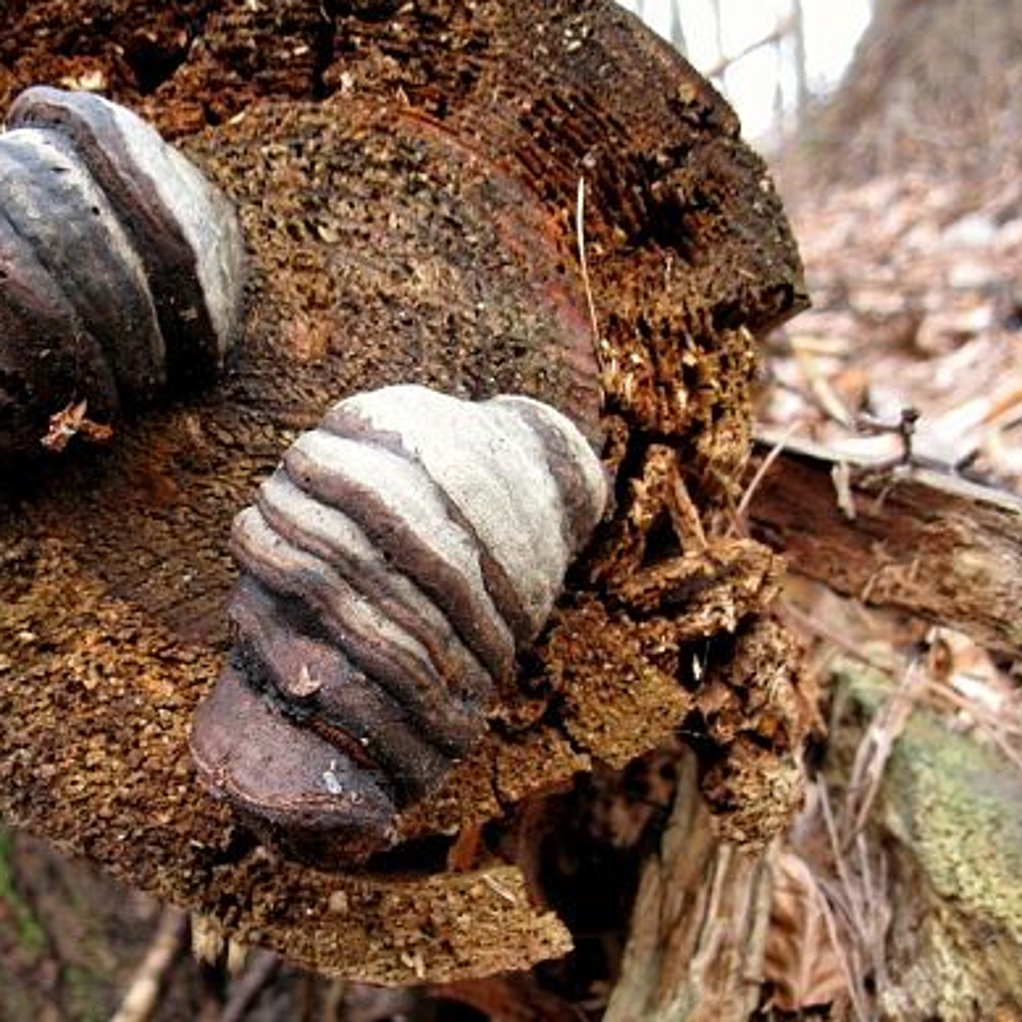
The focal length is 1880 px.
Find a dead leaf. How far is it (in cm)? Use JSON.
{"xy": [802, 941], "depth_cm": 56.4}
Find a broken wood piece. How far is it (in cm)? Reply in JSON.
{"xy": [692, 952], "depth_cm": 55.4}
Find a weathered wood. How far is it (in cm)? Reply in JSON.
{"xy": [912, 542], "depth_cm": 56.0}
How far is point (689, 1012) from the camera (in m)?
0.547
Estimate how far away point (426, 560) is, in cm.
41.4
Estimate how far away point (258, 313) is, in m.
0.500
